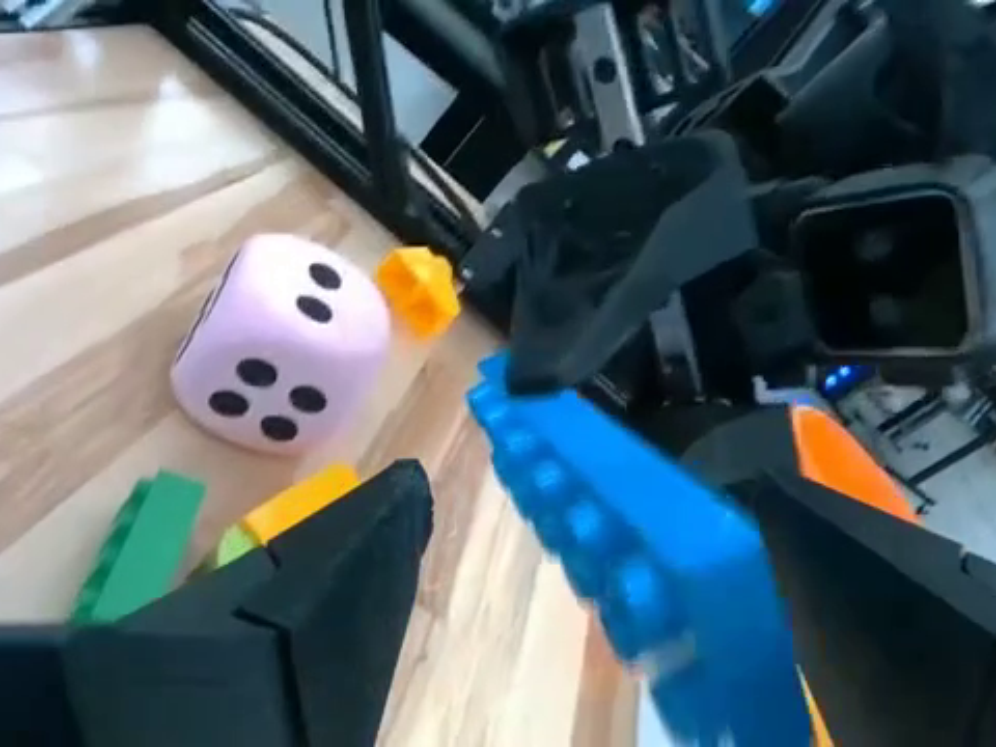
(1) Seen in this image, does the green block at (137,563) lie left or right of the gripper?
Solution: Left.
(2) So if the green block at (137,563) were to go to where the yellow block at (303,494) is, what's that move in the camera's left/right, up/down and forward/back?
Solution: 3.8 cm to the right, then 1.3 cm up, then 6.3 cm forward.
